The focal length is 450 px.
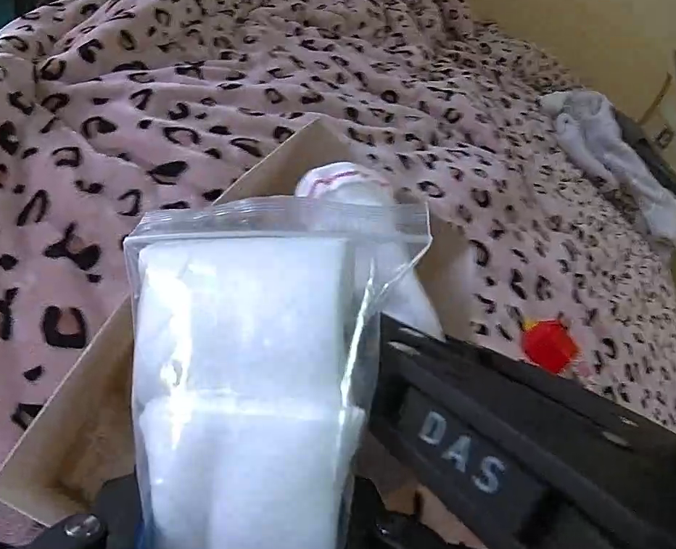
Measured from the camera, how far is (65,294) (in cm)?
27.0

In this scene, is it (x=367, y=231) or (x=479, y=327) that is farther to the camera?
(x=479, y=327)

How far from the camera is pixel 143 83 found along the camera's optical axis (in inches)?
16.67

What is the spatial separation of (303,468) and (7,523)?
23.0 centimetres

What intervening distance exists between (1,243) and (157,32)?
1.244 feet

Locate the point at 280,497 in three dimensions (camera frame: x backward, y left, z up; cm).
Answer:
(-7.3, 0.9, -4.0)

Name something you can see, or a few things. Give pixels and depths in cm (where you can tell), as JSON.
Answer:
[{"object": "pink leopard-print blanket", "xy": [33, 144], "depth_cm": 31.9}, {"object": "clear zip bag", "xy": [250, 376]}, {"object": "open cardboard box", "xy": [76, 413]}]

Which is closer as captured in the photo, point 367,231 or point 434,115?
point 367,231

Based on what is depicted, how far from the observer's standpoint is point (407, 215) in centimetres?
11.7

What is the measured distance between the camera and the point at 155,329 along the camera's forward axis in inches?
3.58

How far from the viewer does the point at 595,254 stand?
71.6 centimetres

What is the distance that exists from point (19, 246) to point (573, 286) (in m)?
0.653

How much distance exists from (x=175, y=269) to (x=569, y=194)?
95.5 centimetres

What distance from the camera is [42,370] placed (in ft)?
0.778

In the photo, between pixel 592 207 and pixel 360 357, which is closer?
pixel 360 357

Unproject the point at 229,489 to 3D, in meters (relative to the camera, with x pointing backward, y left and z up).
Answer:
(-0.072, 0.018, -0.039)

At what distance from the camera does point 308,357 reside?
83 mm

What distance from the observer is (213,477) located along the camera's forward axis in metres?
0.073
